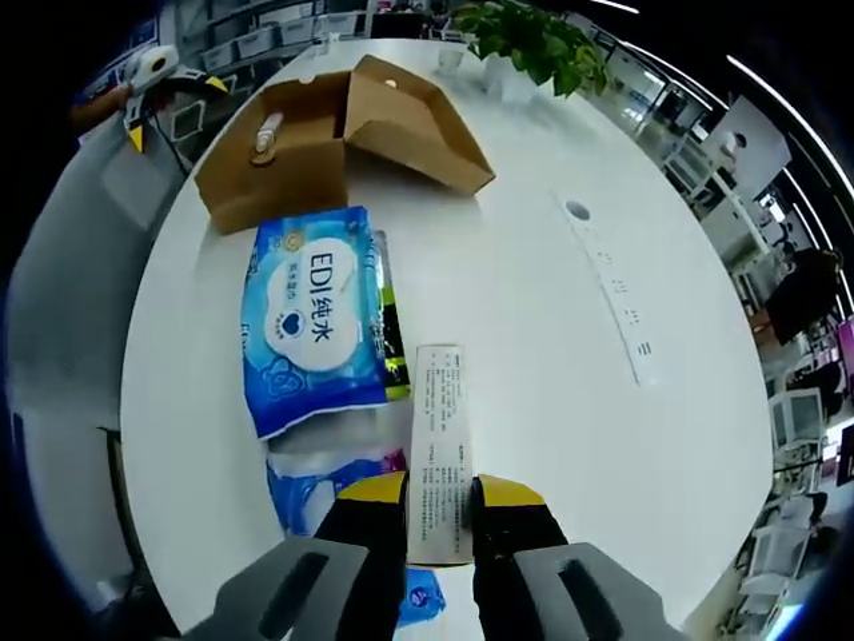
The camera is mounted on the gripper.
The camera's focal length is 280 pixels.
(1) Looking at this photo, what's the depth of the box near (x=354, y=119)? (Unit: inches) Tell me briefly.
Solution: Along the camera's viewing axis, the box near (x=354, y=119) is 8.1 inches out.
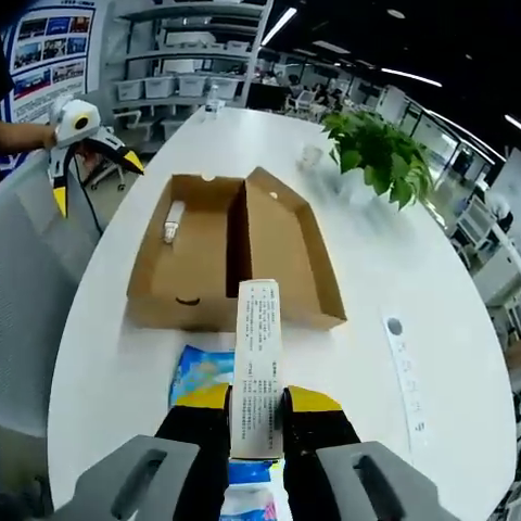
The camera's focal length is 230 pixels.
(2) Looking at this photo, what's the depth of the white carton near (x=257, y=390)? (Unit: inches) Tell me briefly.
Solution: Along the camera's viewing axis, the white carton near (x=257, y=390) is 4.3 inches out.
